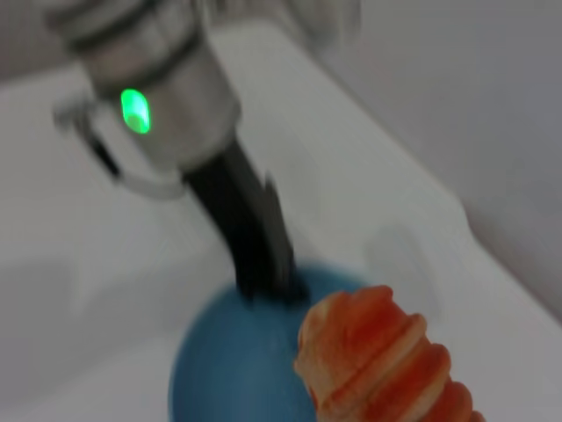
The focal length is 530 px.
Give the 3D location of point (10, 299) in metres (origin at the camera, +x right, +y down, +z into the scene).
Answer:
(-0.230, 0.072, 0.446)

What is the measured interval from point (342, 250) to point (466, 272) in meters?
0.12

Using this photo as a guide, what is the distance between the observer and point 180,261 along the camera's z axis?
484 mm

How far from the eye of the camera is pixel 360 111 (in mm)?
647

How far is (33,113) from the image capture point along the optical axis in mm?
608

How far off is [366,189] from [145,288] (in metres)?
0.25

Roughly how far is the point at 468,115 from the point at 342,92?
0.20m

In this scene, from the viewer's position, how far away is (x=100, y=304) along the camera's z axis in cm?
44.8

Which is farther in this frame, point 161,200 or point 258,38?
point 258,38

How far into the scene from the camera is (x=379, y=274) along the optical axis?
490 mm

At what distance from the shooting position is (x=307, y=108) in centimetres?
64.6

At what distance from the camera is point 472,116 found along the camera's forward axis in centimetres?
49.9

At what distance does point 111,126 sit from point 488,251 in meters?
0.43

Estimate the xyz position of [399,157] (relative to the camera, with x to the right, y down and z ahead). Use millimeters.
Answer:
(127, -61, 597)

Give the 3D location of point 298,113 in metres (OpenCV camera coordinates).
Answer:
(0.013, -0.118, 0.638)

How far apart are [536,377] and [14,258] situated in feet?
1.49

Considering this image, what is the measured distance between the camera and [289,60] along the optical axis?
0.71 m

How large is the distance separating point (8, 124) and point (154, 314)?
30.6 centimetres

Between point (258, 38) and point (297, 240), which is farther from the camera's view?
point (258, 38)

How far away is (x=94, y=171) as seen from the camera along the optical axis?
0.55 metres
